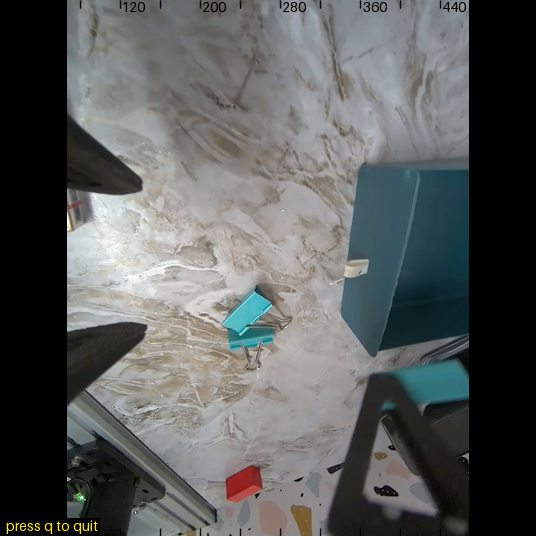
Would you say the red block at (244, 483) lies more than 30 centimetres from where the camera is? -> yes
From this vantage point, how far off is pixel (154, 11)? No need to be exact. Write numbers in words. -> thirteen centimetres
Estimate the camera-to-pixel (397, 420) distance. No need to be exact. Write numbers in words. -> thirteen centimetres
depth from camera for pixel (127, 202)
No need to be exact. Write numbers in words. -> eighteen centimetres
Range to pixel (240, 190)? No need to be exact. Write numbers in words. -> nineteen centimetres
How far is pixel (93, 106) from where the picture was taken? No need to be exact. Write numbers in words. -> fifteen centimetres
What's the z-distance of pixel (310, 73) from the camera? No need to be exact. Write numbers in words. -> sixteen centimetres
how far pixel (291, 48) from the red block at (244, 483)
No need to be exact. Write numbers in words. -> sixty-two centimetres
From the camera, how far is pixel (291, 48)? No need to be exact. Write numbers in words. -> fifteen centimetres
